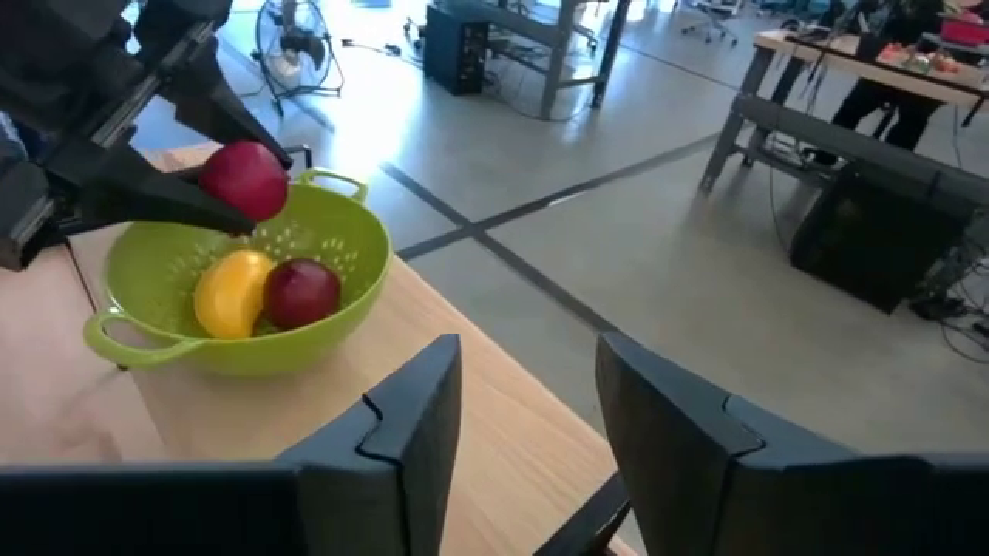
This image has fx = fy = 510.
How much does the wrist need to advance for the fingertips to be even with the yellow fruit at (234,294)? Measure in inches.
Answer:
approx. 7.1 inches
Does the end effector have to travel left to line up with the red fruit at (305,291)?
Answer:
yes
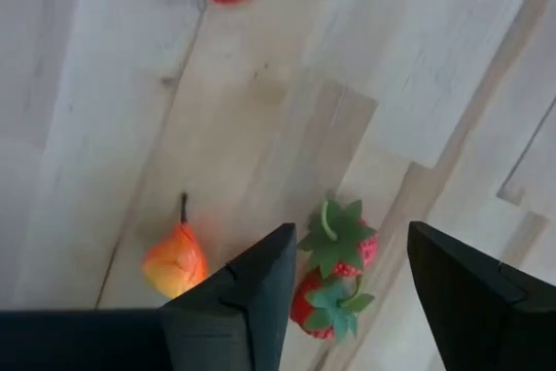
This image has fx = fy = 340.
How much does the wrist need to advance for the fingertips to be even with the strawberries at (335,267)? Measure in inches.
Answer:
approx. 1.8 inches
